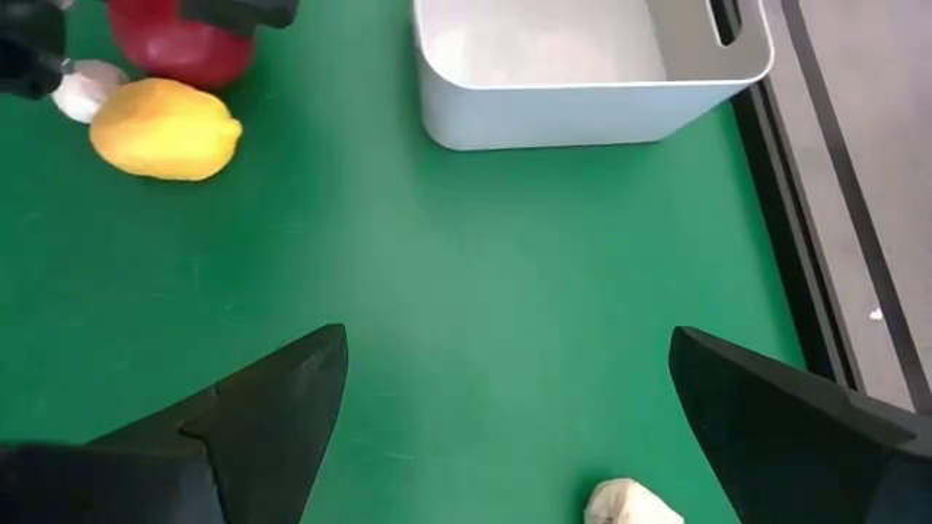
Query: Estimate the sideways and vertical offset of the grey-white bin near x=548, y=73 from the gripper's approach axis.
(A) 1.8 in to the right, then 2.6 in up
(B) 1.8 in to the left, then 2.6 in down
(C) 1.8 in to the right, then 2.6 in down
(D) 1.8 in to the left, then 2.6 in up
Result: (A)
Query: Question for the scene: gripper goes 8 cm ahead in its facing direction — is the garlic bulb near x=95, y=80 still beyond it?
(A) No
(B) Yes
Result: (B)
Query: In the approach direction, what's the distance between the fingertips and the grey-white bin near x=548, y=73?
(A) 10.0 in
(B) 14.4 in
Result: (A)
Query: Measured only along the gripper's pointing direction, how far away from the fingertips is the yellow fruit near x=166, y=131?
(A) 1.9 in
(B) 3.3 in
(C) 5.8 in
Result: (C)
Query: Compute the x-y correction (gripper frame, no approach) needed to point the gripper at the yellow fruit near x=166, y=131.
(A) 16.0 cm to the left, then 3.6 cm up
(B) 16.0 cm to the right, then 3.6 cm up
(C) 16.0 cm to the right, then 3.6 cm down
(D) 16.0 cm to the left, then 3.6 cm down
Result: (A)
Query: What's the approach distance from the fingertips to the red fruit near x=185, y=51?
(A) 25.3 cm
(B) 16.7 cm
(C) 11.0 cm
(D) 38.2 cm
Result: (B)
